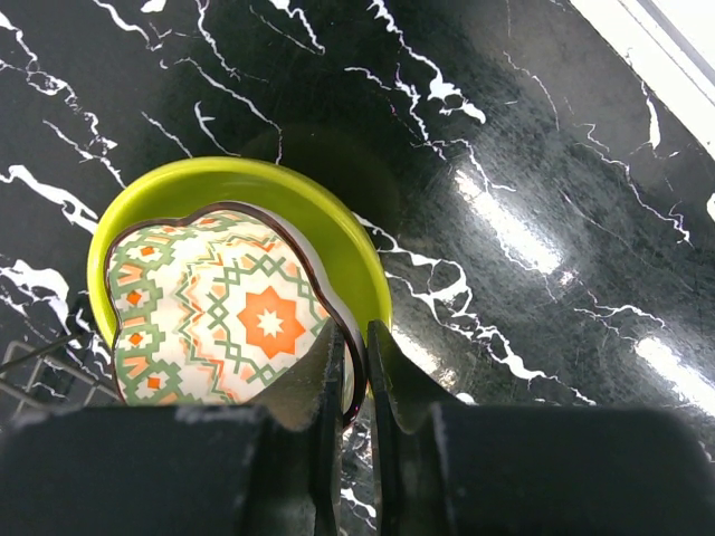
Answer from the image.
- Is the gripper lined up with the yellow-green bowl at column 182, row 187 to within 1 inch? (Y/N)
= N
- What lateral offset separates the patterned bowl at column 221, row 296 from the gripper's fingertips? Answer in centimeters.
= 4.6 to the left
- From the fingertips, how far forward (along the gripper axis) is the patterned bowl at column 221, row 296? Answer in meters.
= 0.009
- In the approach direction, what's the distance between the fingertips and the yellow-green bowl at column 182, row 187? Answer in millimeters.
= 39
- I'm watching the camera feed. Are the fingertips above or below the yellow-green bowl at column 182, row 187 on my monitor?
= below
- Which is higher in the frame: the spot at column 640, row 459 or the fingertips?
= the fingertips
